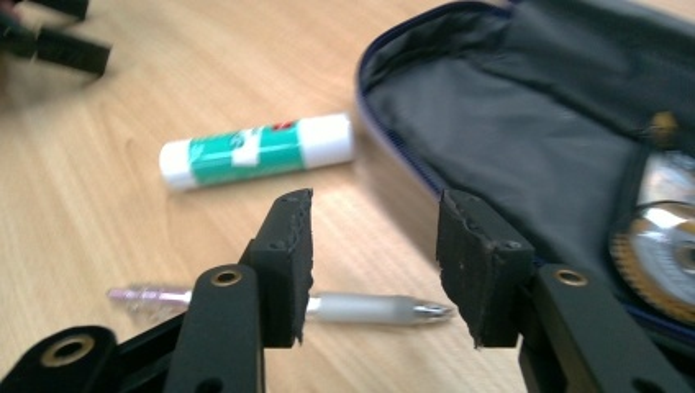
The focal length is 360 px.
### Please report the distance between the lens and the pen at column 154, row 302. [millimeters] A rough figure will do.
159 mm

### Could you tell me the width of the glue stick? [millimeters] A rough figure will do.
25 mm

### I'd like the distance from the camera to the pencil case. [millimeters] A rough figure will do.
204 mm

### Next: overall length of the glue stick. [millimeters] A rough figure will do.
96 mm

